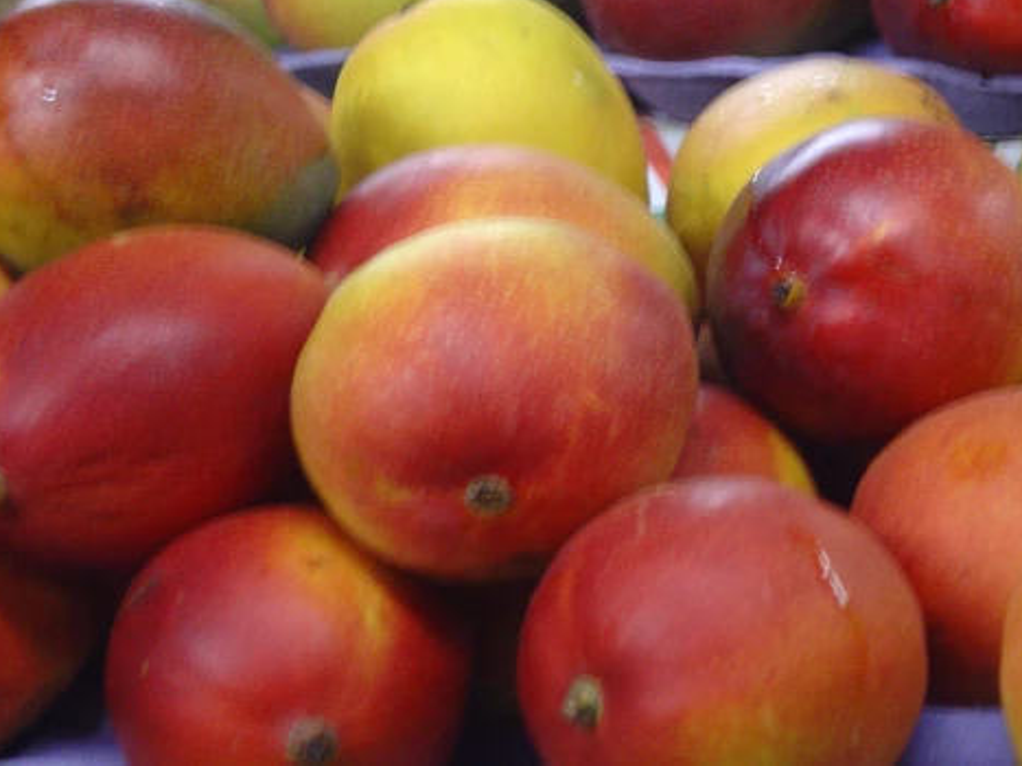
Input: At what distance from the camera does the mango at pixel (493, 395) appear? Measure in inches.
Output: 20 inches
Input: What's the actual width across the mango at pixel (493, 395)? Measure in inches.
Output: 4 inches
